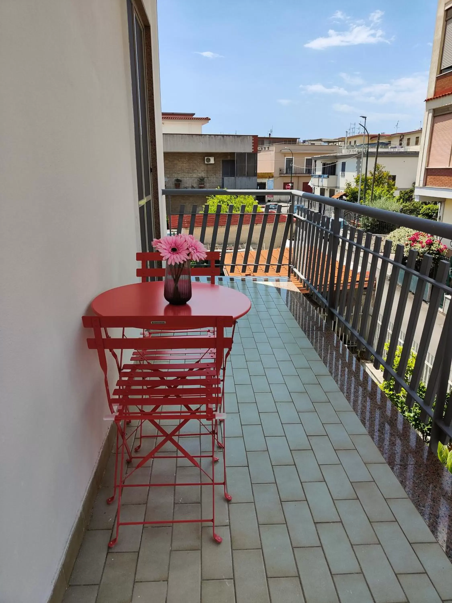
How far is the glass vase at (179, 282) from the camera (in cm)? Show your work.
Edges: (178, 263), (178, 305)
Real size ~ 21.7 cm
Size in the image = 305 - 263 = 42 px
Focal length ~ 430 px
Depth = focal length * real size / size in the image = 430 * 21.7 / 42 = 222.2 cm
